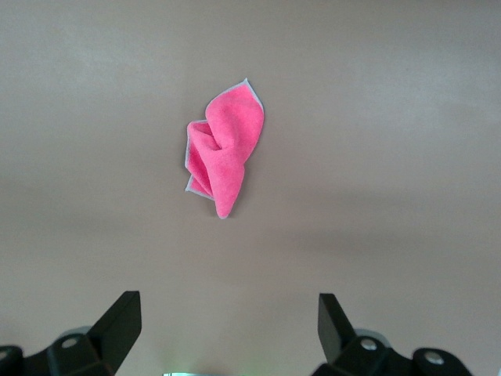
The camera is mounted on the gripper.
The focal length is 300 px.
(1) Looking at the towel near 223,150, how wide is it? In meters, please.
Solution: 0.117 meters
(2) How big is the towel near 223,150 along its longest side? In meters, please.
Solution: 0.214 meters
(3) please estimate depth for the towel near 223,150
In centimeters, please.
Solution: 48.5 centimeters
